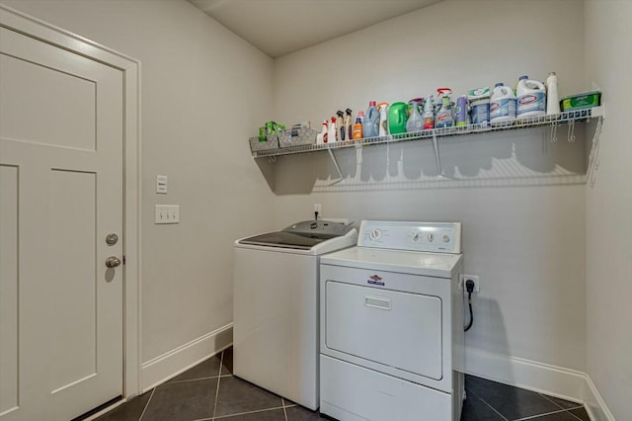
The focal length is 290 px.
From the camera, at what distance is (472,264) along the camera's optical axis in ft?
6.59

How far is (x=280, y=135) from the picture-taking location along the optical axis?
2453mm

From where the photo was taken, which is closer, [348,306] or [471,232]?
[348,306]

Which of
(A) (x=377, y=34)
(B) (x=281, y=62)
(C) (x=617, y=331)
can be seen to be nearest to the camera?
(C) (x=617, y=331)

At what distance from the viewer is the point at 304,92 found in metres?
2.75

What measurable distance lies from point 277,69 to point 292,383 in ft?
8.98

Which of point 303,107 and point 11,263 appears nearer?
point 11,263

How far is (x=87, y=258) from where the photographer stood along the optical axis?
5.27ft

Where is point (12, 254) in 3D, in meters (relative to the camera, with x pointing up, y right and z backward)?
(-0.20, -1.41, -1.35)

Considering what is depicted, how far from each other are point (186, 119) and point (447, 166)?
191cm

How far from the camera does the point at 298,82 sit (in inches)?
110

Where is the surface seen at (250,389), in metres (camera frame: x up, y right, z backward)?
(-1.14, -0.42, -1.86)

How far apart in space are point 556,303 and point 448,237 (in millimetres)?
762

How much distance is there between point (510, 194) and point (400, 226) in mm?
723

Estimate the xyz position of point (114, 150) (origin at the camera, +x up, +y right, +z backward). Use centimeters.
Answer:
(35, -118, -170)

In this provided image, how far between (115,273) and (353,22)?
248 centimetres

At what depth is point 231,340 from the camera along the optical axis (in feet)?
8.16

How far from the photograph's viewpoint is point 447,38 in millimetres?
2076

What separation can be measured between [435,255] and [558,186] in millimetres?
867

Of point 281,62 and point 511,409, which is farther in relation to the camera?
point 281,62

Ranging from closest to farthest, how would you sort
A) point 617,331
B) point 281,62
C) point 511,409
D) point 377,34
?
point 617,331 < point 511,409 < point 377,34 < point 281,62

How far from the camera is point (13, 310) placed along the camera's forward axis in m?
1.35

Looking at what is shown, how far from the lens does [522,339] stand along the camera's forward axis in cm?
186
